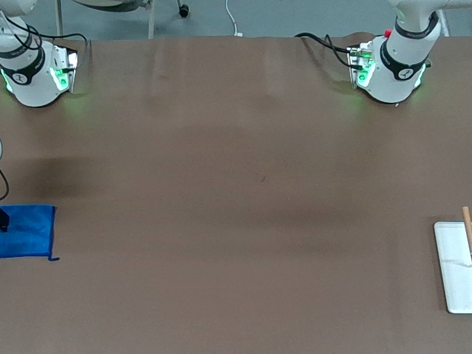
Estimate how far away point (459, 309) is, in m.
1.061
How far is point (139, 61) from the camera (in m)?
1.363
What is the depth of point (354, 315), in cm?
106.3
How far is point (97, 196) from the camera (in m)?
1.197
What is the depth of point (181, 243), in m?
1.139
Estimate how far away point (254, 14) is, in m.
2.503
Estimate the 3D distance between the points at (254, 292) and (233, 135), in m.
0.466
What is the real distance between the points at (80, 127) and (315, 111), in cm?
70.5
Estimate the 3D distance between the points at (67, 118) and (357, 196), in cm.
87.7
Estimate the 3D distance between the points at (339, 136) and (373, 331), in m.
0.561
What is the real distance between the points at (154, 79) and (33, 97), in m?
0.362
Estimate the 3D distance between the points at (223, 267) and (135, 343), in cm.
29.0
